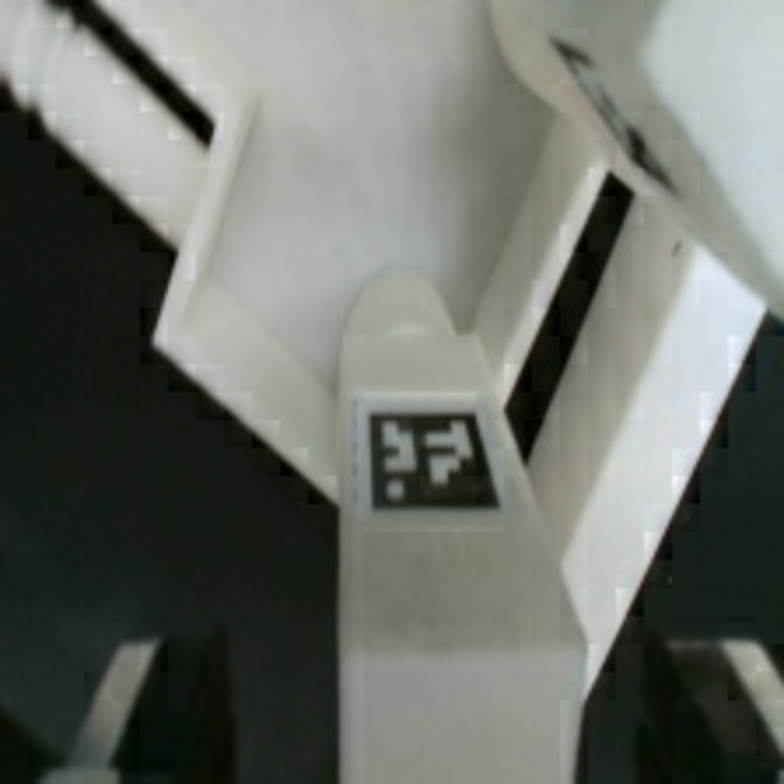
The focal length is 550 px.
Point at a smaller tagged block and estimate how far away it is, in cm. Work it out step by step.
Pixel: (421, 460)
Edge pixels: (372, 462), (488, 462)
Apparent span = 488 - 372 = 116 px
Actual span ~ 1.9 cm
Distance = focal length * actual span / apparent span = 550 * 1.9 / 116 = 9.0 cm
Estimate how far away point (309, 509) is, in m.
0.160
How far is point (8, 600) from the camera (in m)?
0.158
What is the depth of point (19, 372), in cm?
14.4
